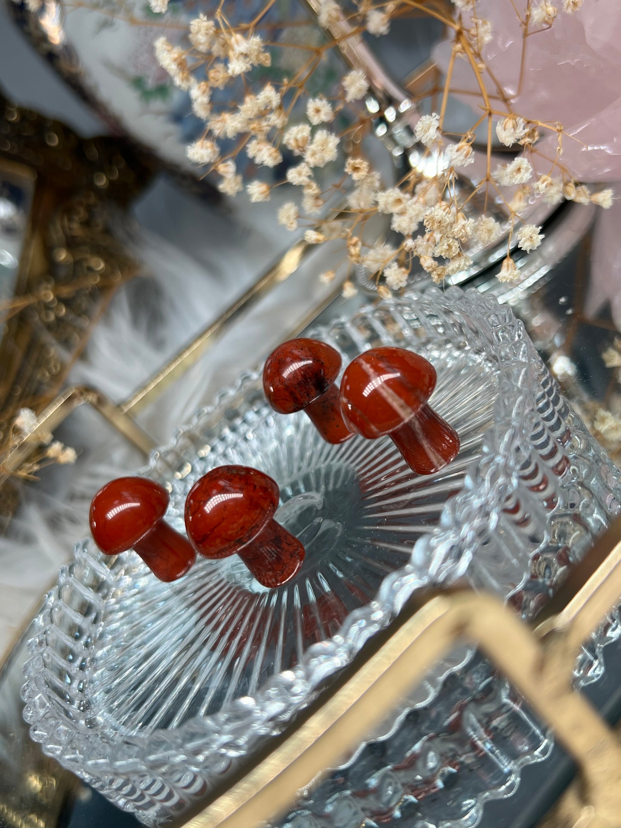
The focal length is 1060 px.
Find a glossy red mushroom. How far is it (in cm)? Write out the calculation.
Pixel: (398, 406)
Endpoints: (359, 356), (445, 464)
Apparent span = sqrt((445 - 359)^2 + (464 - 356)^2) = 138 px
Real span: about 1.9 cm
Depth = focal length * real span / apparent span = 1060 * 1.9 / 138 = 14.6 cm
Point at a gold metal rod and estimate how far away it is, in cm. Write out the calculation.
Pixel: (214, 330)
Endpoints: (123, 411), (307, 244)
Apparent span = sqrt((307 - 123)^2 + (411 - 244)^2) = 248 px
Real span: about 5.7 cm
Depth = focal length * real span / apparent span = 1060 * 5.7 / 248 = 24.4 cm
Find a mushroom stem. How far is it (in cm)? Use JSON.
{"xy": [273, 555], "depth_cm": 15.8}
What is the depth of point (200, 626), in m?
0.165
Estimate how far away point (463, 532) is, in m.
0.129
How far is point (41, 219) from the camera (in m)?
0.229
